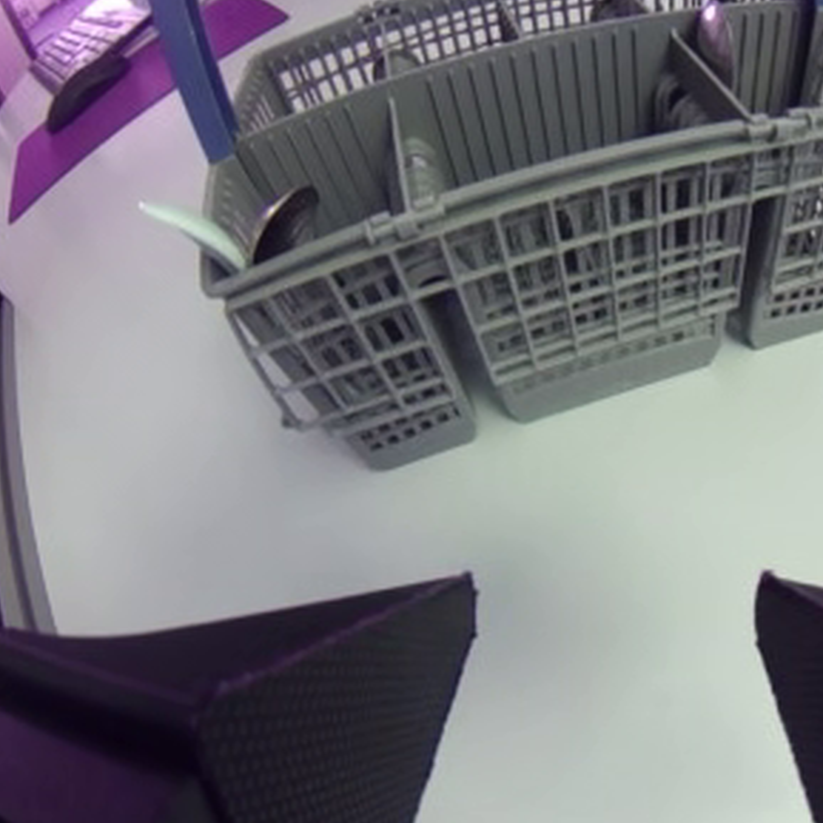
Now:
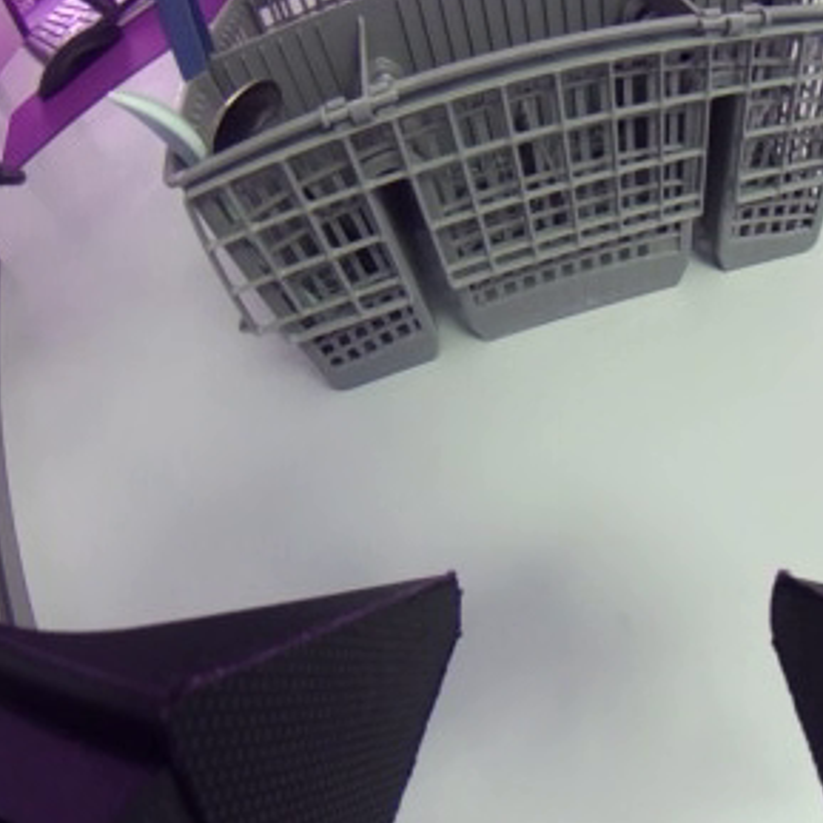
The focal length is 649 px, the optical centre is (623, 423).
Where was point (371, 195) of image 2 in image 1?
[416, 304]
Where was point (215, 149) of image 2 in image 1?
[255, 261]
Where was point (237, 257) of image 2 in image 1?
[281, 362]
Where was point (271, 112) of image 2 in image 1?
[309, 213]
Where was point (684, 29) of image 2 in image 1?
[731, 136]
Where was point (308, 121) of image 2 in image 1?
[353, 235]
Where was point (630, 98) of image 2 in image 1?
[674, 202]
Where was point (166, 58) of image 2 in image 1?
[175, 98]
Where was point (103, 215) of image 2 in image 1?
[121, 266]
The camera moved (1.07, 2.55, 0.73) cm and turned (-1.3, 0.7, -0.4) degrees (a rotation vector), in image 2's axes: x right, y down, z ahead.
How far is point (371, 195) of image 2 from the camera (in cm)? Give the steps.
Match in image 1: (416, 304)
Lens distortion: too large to triangulate
Depth ≈ 16.2 cm
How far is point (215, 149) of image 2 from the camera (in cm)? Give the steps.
Match in image 1: (255, 261)
Lens distortion: too large to triangulate
Depth ≈ 13.9 cm
